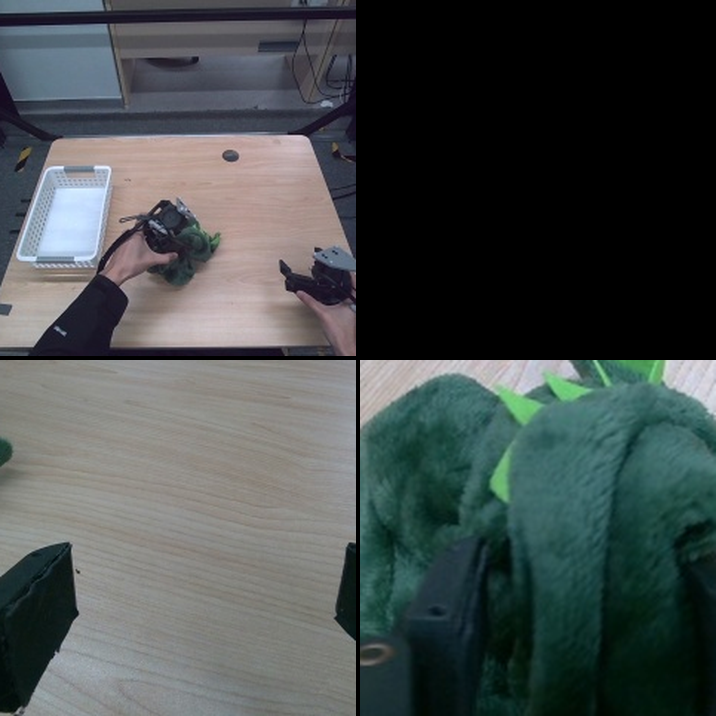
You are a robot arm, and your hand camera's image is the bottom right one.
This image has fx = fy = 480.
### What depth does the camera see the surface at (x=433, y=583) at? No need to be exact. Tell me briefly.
85 mm or so.

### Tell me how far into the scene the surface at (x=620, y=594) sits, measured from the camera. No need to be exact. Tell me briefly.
The surface at (x=620, y=594) sits about 85 mm away.

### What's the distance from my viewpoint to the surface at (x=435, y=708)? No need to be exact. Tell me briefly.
Its depth is about 74 mm.

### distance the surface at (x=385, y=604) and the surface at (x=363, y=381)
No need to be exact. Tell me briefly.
I'd say 107 mm.

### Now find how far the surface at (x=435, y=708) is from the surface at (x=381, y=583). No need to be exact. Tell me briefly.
Somewhere around 76 mm.

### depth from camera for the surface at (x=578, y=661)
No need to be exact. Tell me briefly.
The depth is 82 mm.

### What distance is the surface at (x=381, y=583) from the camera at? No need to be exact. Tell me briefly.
Somewhere near 142 mm.

